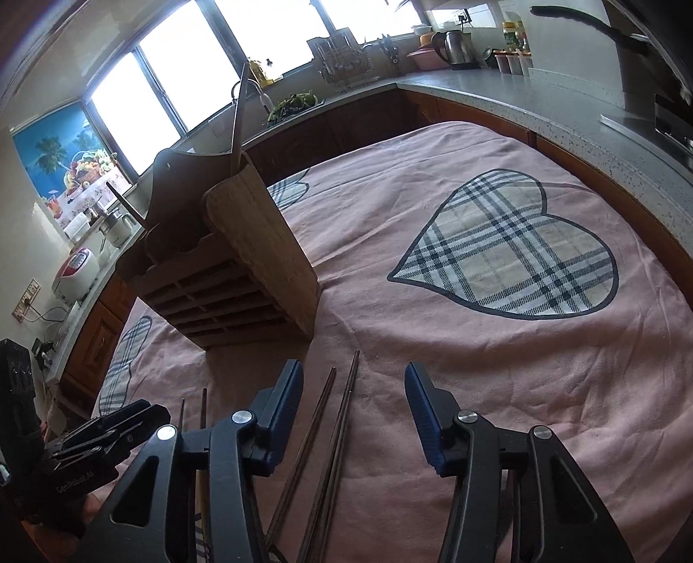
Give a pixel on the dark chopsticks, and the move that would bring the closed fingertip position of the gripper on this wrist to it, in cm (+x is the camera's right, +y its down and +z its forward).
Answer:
[334, 438], offset (-1.3, 5.2, 2.3)

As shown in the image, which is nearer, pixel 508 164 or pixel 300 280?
pixel 300 280

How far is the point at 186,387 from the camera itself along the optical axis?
0.230 meters

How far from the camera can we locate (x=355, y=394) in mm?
168

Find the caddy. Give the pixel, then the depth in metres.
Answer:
[230,277], 0.163 metres

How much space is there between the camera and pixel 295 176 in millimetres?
490

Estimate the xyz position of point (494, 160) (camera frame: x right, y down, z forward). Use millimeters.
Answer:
(180, -173, 271)

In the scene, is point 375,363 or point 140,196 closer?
point 375,363

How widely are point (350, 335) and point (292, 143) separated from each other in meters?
1.200

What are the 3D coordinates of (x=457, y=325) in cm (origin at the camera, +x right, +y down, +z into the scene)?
(7.1, 1.9, 17.0)

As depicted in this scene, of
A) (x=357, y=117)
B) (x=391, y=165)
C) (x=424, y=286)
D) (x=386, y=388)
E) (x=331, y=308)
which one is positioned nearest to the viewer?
(x=386, y=388)

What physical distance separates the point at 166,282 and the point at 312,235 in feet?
0.599

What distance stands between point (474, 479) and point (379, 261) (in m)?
0.207

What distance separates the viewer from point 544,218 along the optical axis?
0.187 meters

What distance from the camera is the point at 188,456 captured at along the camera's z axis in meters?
0.062

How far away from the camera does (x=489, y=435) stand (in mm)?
67

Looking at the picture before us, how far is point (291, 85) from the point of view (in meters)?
1.230

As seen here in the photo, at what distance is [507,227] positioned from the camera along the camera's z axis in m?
0.200

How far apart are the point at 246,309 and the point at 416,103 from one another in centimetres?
100.3
